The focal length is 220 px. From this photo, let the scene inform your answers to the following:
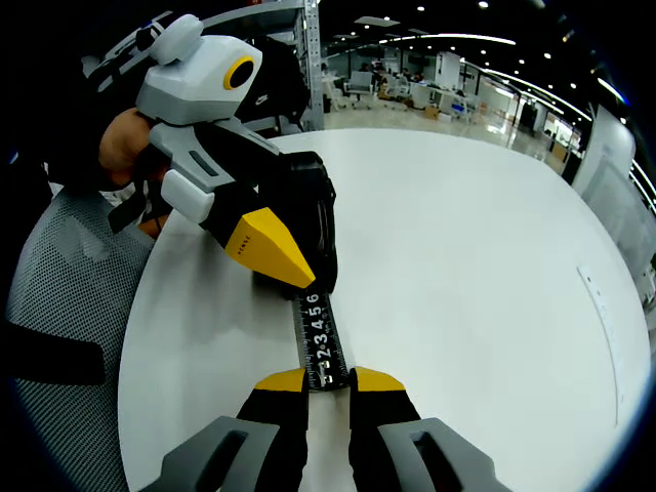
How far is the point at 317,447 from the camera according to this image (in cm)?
9.5

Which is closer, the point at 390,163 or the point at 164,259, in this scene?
the point at 164,259

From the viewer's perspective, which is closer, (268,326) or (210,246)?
(268,326)

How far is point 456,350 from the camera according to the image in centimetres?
12.7

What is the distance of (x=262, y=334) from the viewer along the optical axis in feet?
0.470

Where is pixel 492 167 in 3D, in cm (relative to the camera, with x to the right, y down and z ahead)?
(31.1, -17.9, 30.6)

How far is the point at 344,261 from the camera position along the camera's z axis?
0.586ft

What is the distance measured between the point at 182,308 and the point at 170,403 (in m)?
0.086

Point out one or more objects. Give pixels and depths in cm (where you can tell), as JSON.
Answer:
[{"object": "case", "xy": [309, 219], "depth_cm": 13.8}, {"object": "numbered blade", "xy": [317, 338], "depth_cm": 11.7}, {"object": "mesh chair", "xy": [72, 308]}]

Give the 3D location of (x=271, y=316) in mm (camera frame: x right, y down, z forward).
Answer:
(-44, 41, 153)

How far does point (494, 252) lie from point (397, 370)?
0.156m

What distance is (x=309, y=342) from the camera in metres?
0.116

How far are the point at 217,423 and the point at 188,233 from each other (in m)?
0.240

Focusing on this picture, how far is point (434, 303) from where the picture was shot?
150 millimetres

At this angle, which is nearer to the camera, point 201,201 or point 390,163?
point 201,201

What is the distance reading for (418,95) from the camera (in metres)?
2.954

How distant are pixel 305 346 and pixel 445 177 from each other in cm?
28.4

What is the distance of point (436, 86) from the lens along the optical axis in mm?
2709
